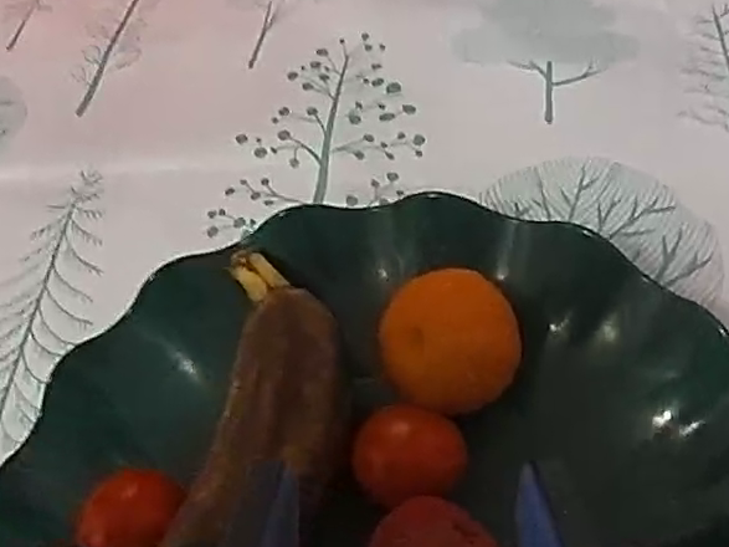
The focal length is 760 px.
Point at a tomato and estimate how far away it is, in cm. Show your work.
Location: (405, 448)
Edge pixels: (352, 461), (465, 443)
Size in the image = √((465 − 352)² + (461 − 443)²) = 114 px
Actual size ≈ 3.0 cm
Depth = focal length × actual size / size in the image = 760 × 3.0 / 114 = 20.0 cm
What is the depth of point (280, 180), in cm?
28.8
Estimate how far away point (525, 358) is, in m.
0.215
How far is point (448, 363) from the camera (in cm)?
19.7
